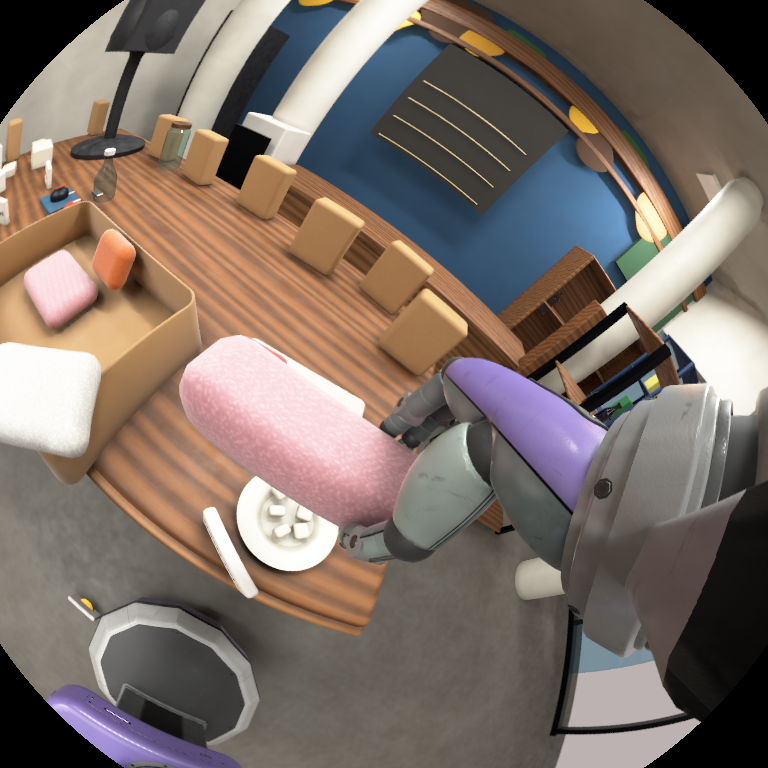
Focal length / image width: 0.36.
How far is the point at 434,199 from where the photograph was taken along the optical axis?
2347mm

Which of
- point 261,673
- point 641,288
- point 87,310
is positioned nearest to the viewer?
point 87,310

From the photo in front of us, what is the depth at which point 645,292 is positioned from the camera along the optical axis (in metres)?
1.155

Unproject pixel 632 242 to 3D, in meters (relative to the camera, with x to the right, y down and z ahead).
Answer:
(2.665, -1.518, 1.872)

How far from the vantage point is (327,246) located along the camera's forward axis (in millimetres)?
793

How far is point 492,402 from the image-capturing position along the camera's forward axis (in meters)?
0.083

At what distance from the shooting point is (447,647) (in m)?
1.078

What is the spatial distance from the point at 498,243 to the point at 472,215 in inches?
15.45

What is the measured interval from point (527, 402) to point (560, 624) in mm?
3266

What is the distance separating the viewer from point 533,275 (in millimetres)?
2540

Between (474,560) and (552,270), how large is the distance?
2335 mm

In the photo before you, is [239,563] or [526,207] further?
[526,207]

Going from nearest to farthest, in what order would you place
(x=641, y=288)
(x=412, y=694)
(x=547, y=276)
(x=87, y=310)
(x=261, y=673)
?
(x=87, y=310)
(x=261, y=673)
(x=412, y=694)
(x=641, y=288)
(x=547, y=276)

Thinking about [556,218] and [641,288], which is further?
[556,218]

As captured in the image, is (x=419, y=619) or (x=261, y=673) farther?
(x=419, y=619)

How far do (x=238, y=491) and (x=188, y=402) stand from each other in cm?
34.6

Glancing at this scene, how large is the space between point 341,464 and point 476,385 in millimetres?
75

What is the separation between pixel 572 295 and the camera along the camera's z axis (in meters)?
2.038

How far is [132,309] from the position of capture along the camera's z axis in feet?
1.309

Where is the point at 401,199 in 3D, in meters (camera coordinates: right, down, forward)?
(0.179, -1.887, 2.427)

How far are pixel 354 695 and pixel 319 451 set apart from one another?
1.522 meters

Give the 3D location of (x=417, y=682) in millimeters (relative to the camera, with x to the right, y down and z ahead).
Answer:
(178, 1582, 862)

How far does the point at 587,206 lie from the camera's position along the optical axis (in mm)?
1871
